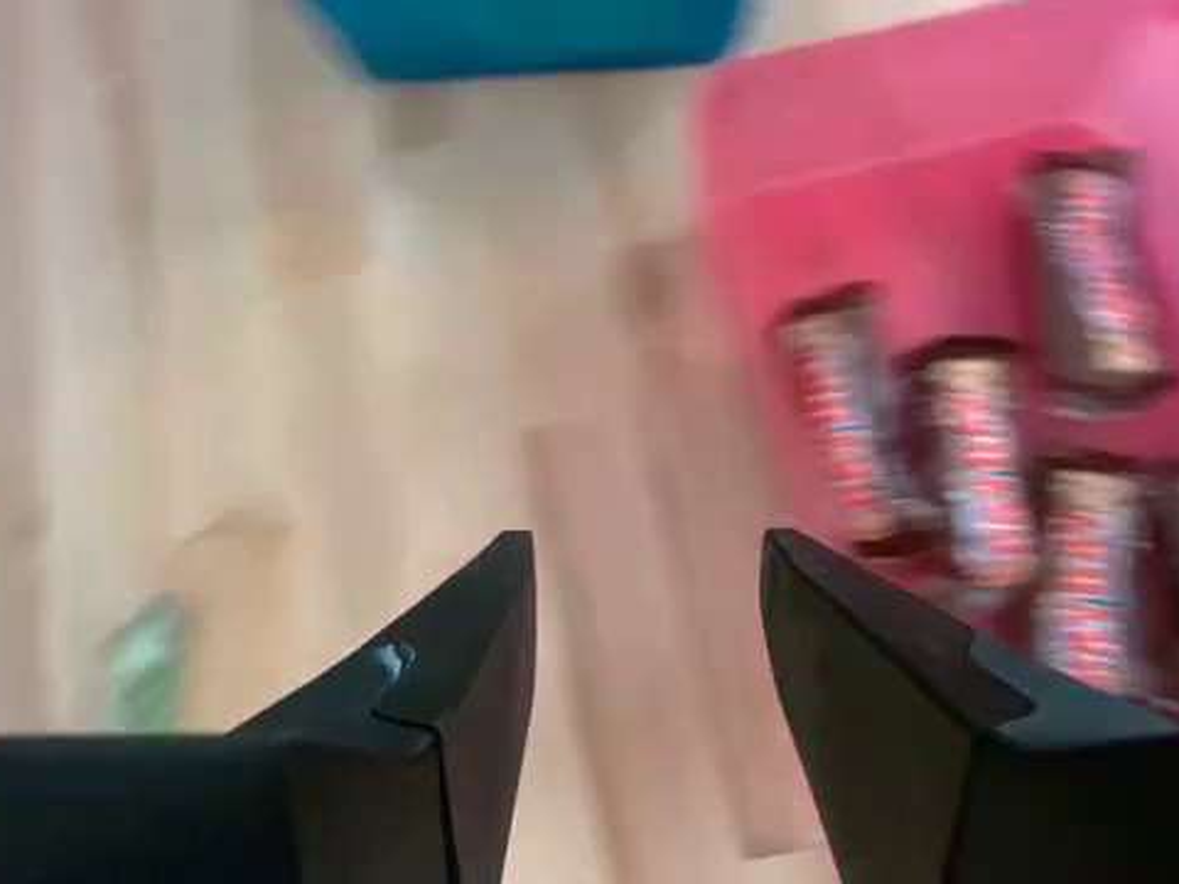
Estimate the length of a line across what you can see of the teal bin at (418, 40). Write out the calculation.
Actual size ≈ 15.0 cm
Edge pixels: (345, 40), (728, 40)
Size in the image = 728 − 345 = 383 px
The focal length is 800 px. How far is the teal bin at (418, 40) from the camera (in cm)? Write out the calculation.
Depth = focal length × actual size / size in the image = 800 × 15.0 / 383 = 31.3 cm
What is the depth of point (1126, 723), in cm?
6.2
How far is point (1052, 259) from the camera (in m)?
0.280
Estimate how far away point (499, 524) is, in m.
0.283
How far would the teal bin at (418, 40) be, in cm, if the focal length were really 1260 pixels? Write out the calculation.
Depth = focal length × actual size / size in the image = 1260 × 15.0 / 383 = 49.3 cm
